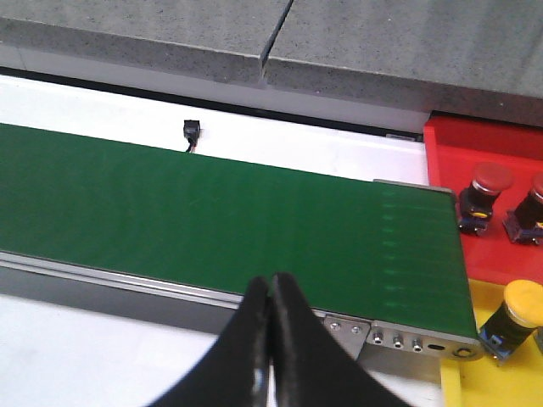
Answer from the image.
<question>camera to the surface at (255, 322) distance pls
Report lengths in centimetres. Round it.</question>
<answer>~9 cm</answer>
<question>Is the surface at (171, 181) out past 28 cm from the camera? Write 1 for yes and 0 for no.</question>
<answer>1</answer>
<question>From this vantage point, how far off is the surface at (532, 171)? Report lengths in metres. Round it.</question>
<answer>~0.53 m</answer>
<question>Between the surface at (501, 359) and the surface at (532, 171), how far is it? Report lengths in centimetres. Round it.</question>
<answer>~28 cm</answer>
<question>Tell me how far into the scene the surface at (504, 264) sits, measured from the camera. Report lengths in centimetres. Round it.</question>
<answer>~42 cm</answer>
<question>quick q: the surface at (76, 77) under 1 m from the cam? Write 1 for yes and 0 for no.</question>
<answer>1</answer>
